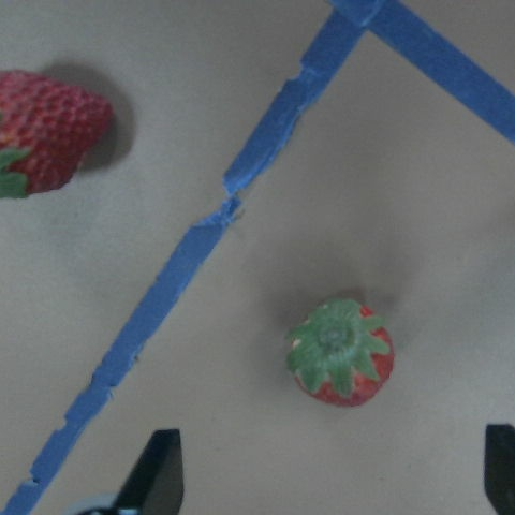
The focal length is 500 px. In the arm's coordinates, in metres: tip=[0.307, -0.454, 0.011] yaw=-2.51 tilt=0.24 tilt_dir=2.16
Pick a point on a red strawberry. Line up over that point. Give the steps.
Red strawberry: pixel (23, 128)
Where the gripper would land: (327, 402)
Gap right in the image ≈ -0.073 m
Gap up in the image ≈ 0.100 m
Image right, in the arm's axes = (cos(yaw), sin(yaw)) = (cos(-2.51), sin(-2.51)) = (-0.807, -0.590)
Image up, in the arm's axes = (-sin(yaw), cos(yaw)) = (0.590, -0.807)
Move = gap right × image right + gap up × image up = -0.073 × (-0.807, -0.590) + 0.100 × (0.590, -0.807) = (0.118, -0.038) m
Target = tip + move = (0.307, -0.454) + (0.118, -0.038) = (0.425, -0.492) m
Length of the move = √(0.118² + (-0.038)²) = 0.124 m
Already lined up (within 0.02 m)? 0.124 ≥ 0.02, so no
